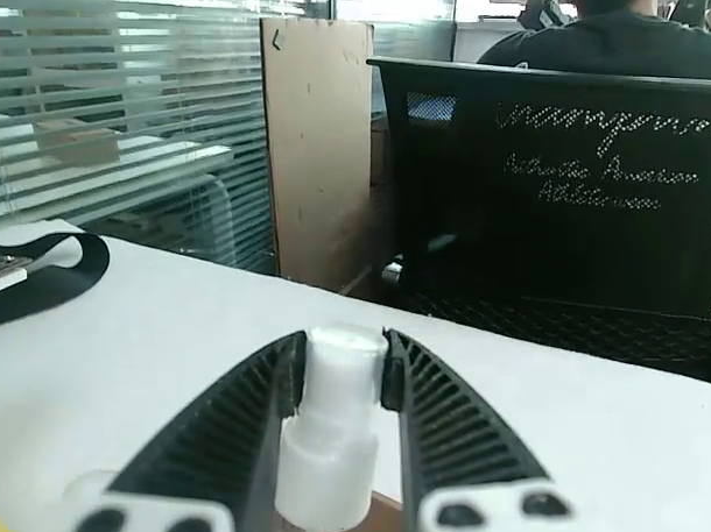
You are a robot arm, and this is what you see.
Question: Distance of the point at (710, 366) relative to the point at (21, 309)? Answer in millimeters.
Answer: 781 mm

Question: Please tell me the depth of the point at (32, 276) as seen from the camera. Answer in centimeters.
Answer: 54.1 cm

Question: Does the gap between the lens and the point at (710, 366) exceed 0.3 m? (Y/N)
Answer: Y

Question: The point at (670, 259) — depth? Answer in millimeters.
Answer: 620 mm

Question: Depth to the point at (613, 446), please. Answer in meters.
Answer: 0.375 m

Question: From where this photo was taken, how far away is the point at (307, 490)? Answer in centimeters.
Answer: 13.6 cm

